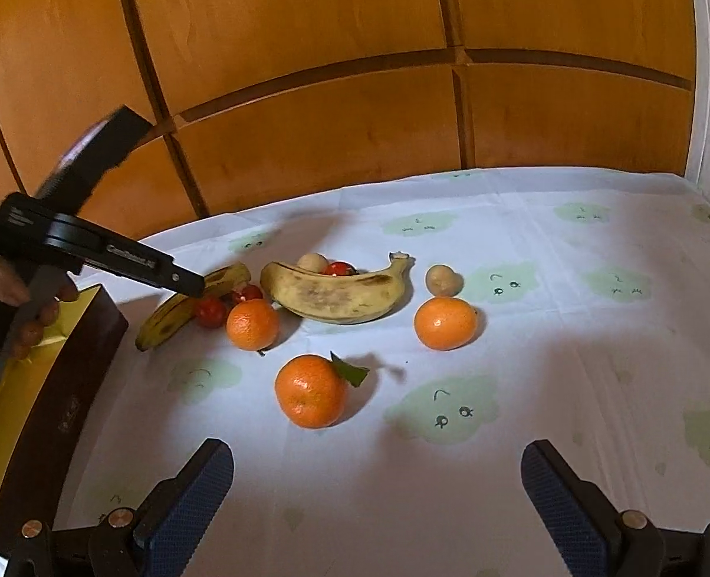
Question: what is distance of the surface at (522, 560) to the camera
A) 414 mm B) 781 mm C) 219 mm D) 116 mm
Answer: D)

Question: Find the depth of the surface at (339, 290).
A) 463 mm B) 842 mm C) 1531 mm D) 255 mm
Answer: D)

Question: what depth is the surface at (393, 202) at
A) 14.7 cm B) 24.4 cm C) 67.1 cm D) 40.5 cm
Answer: D)

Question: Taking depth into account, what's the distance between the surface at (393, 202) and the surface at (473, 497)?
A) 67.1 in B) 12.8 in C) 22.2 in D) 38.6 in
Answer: B)

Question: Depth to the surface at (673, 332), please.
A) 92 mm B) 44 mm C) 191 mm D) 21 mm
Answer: C)

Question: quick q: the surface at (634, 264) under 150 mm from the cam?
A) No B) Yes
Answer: A)

